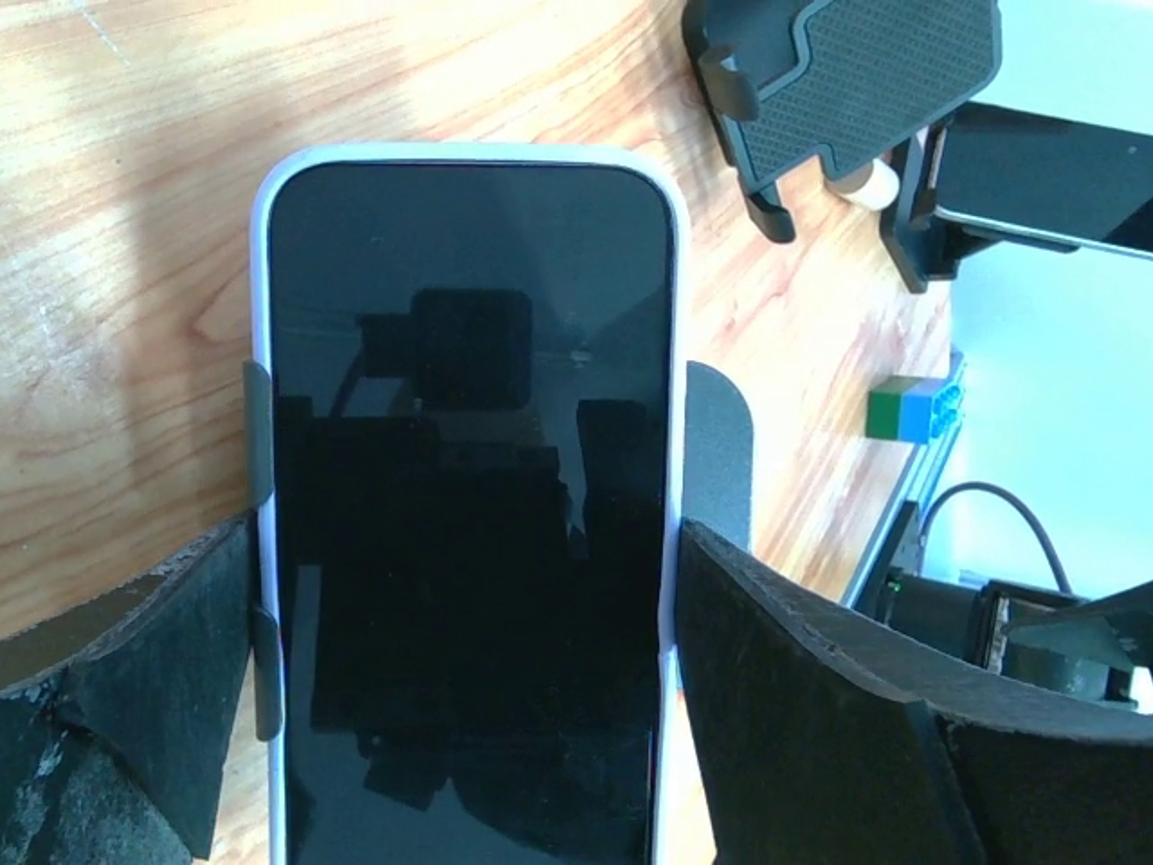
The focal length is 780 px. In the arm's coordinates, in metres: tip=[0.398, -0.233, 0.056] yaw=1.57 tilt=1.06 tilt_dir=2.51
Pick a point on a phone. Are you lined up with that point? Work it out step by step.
Phone: pixel (463, 271)
Where the gripper would land if it went straight down: (468, 531)
Error right in the image ~ -0.010 m
Error up in the image ~ 0.047 m
Image right, in the arm's axes = (cos(yaw), sin(yaw)) = (cos(1.57), sin(1.57)) = (0.001, 1.000)
Image up, in the arm's axes = (-sin(yaw), cos(yaw)) = (-1.000, 0.001)
Move = error right * image right + error up * image up = -0.010 * (0.001, 1.000) + 0.047 * (-1.000, 0.001) = (-0.047, -0.010) m
New position = tip + move = (0.398, -0.233) + (-0.047, -0.010) = (0.351, -0.243) m
Length of the move = sqrt((-0.047)**2 + (-0.010)**2) = 0.048 m
Lined up (within 0.02 m)? 0.048 >= 0.02, so no
